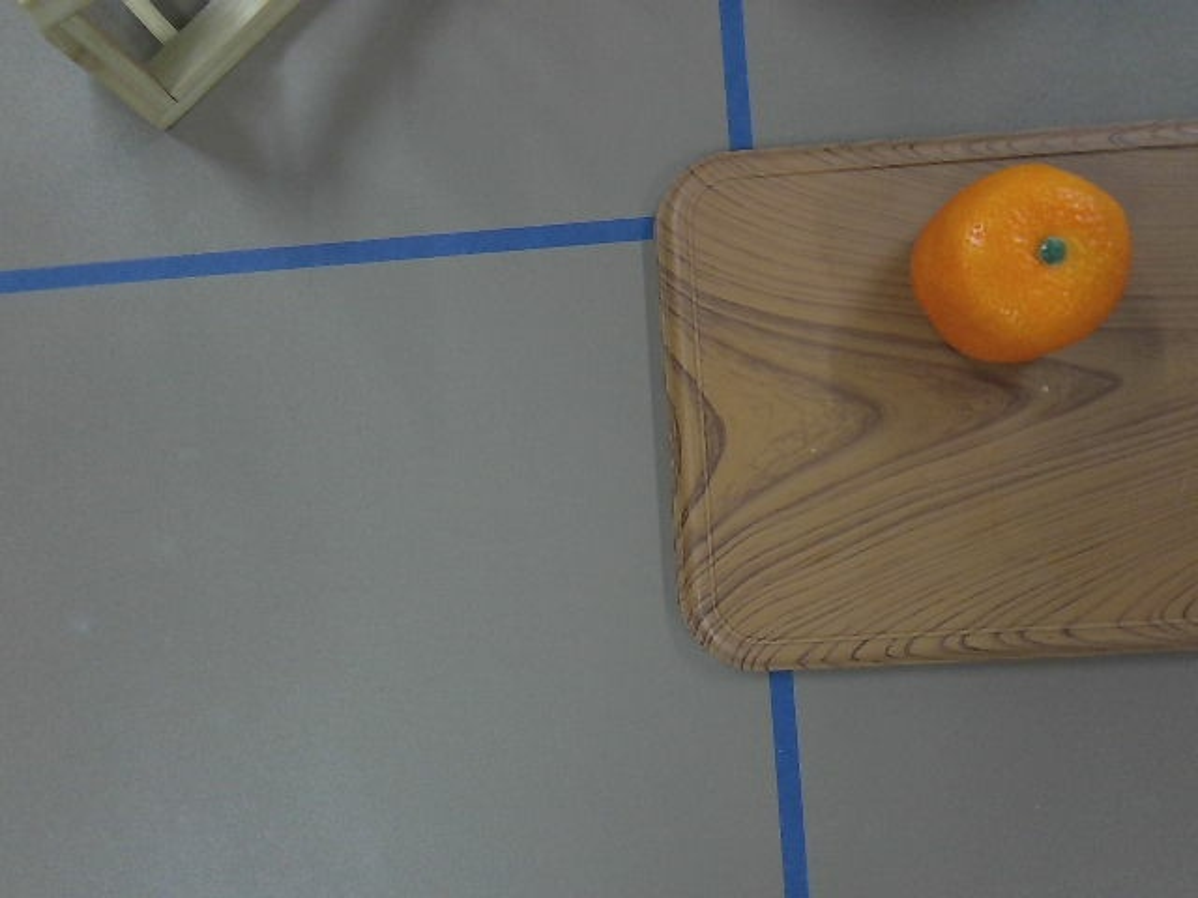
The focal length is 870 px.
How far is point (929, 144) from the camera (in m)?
0.357
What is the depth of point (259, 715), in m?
0.376
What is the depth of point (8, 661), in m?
0.383
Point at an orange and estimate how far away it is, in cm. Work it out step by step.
Position in the image: (1021, 259)
Endpoints: (982, 178), (1066, 347)
Apparent size = √((1066 − 982)² + (347 − 178)²) = 189 px
Real size ≈ 6.8 cm
Depth = focal length × real size / apparent size = 870 × 6.8 / 189 = 31.3 cm
